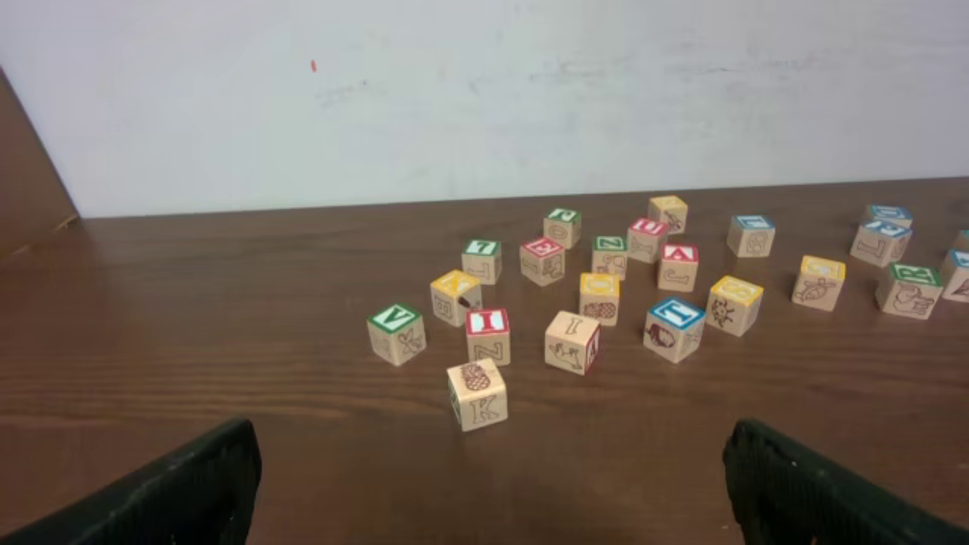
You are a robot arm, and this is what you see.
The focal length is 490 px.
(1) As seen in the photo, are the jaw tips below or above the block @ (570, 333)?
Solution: Below.
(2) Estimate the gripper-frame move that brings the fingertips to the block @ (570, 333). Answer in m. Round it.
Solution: Right 0.06 m; down 0.11 m; forward 0.21 m.
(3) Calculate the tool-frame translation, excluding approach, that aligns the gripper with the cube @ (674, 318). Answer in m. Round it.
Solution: Right 0.13 m; down 0.11 m.
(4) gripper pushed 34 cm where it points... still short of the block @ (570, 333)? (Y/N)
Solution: N.
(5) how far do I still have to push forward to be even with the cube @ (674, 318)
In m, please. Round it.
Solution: ~0.22 m.
